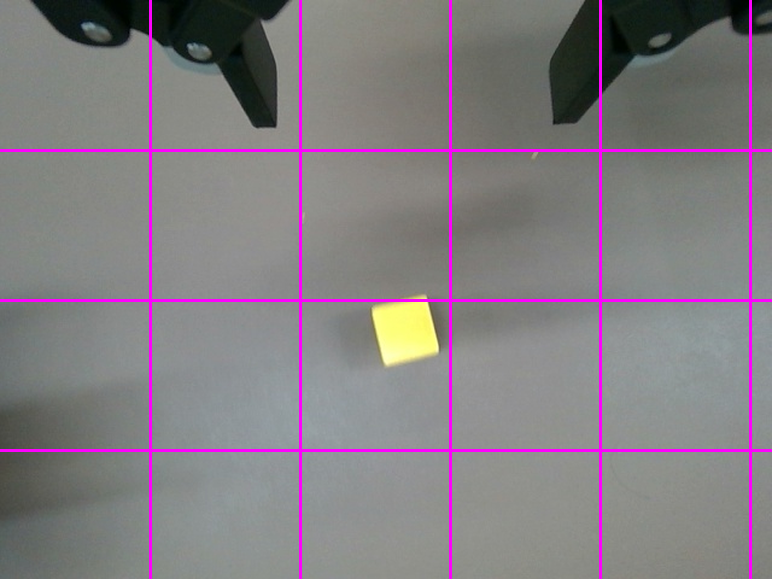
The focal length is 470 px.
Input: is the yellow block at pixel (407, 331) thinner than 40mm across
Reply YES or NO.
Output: NO.
